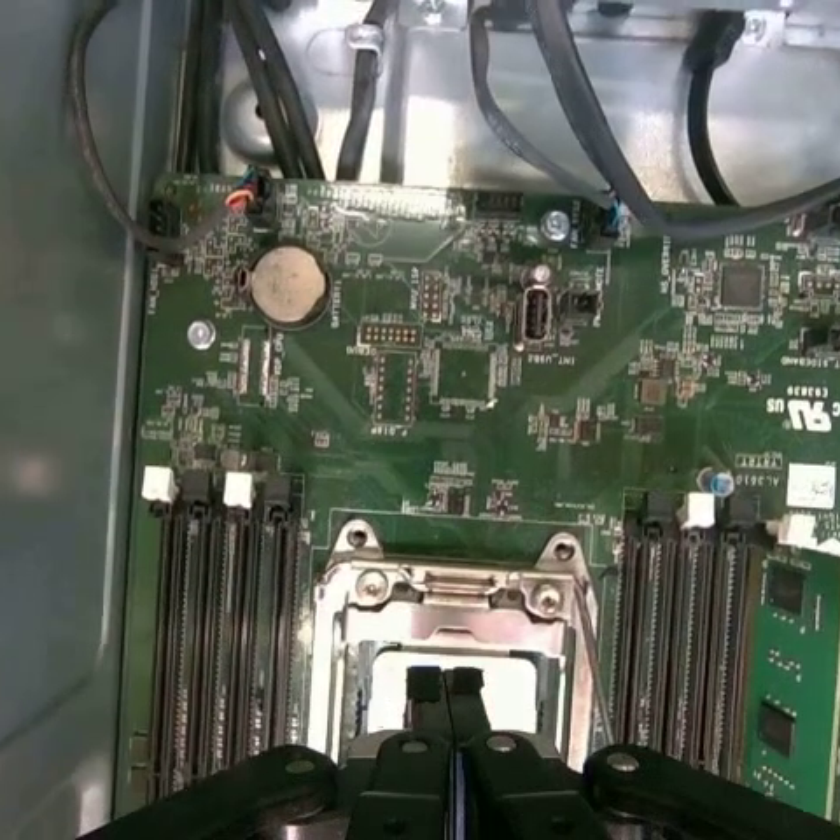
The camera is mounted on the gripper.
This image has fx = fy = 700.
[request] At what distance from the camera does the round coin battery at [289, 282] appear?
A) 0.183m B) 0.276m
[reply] A)
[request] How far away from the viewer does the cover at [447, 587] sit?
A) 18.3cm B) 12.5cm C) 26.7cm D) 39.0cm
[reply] A)
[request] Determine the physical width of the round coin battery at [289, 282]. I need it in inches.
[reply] 0.8in
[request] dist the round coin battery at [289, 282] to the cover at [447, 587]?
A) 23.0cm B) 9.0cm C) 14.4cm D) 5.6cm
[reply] B)
